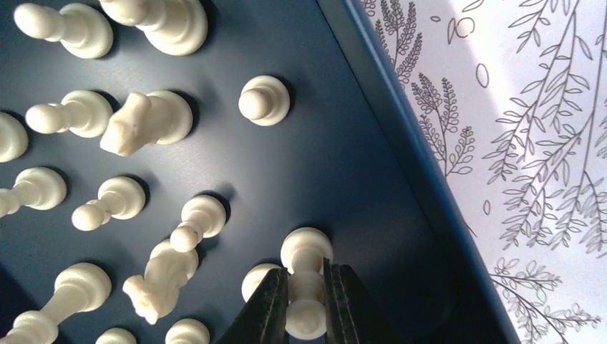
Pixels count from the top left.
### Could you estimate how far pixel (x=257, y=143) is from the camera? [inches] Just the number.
4

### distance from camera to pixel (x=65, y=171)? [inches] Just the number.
4

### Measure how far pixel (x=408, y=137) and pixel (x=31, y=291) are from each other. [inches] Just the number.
6

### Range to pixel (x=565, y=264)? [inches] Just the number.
5

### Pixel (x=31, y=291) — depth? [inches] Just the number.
5

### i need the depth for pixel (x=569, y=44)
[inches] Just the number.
4

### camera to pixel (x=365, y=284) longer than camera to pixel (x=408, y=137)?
Yes.

